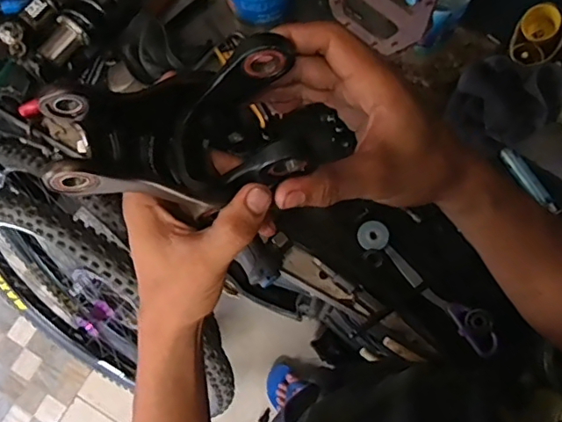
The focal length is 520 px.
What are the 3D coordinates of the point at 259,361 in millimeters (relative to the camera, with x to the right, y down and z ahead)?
(-60, 421, 1457)

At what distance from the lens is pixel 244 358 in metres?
1.460

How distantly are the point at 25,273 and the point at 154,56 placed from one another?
935mm

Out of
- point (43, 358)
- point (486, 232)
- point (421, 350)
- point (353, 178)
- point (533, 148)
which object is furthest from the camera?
point (43, 358)

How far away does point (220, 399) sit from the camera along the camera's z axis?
1034 millimetres

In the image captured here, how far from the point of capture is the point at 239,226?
0.289 m

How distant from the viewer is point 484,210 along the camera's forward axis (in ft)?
1.134

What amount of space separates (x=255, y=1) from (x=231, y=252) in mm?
485

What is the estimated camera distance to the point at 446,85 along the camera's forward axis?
0.686 meters

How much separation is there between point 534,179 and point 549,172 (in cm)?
4.2

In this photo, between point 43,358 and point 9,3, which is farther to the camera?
point 43,358

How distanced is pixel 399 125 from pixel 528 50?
0.409 m

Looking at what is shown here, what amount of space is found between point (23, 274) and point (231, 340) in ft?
1.890

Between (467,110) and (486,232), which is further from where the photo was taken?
(467,110)

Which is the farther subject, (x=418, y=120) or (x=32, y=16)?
(x=32, y=16)

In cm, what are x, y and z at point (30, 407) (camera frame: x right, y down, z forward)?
(-68.0, 53.2, 141.3)

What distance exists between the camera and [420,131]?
308 mm

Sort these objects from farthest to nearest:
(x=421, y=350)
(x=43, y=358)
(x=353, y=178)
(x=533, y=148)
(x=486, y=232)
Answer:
1. (x=43, y=358)
2. (x=533, y=148)
3. (x=421, y=350)
4. (x=486, y=232)
5. (x=353, y=178)

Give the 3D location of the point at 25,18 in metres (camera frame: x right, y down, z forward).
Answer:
(-0.325, -0.243, 0.661)

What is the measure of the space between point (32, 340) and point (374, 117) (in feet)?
4.718

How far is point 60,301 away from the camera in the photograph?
1400mm

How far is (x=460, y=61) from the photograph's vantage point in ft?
2.273

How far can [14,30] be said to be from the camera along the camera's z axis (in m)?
0.659
